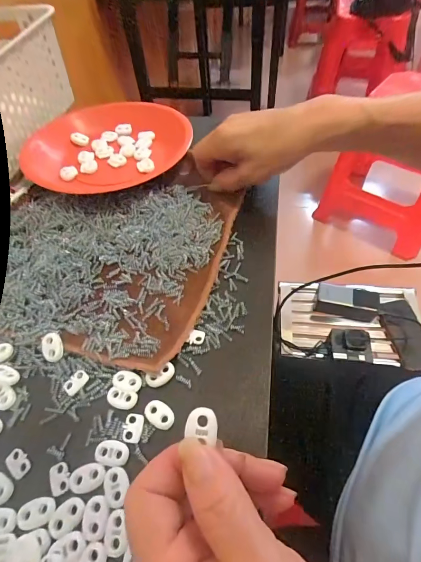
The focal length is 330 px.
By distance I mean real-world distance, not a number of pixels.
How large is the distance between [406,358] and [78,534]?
2.256 feet

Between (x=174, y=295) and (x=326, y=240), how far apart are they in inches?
51.09

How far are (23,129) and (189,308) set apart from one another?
0.59 m

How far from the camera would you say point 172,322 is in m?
0.27

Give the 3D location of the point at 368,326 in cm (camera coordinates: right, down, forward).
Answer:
(35.1, 10.1, 72.8)

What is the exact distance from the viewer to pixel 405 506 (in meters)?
0.23

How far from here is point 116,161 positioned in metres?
0.40

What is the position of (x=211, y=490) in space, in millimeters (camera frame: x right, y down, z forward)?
(0, 84, 132)

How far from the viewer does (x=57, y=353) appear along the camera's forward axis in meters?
0.26

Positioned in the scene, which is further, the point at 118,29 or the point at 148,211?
the point at 118,29

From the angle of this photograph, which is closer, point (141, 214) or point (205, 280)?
point (205, 280)

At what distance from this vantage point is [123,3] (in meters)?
0.91

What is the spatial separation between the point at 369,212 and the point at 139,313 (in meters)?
1.11

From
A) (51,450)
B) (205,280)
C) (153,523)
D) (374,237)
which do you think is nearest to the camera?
(153,523)

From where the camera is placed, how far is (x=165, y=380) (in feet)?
0.80

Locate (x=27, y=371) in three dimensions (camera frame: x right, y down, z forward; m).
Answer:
(-0.146, 0.072, 0.261)

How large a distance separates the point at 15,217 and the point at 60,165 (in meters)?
0.09

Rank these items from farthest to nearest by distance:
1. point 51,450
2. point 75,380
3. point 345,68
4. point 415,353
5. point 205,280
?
point 345,68
point 415,353
point 205,280
point 75,380
point 51,450

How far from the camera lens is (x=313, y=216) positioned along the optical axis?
1.39 metres

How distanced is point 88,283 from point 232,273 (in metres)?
0.13

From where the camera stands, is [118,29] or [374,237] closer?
[118,29]

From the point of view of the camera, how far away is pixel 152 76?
45.13 inches

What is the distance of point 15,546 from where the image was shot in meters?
0.19
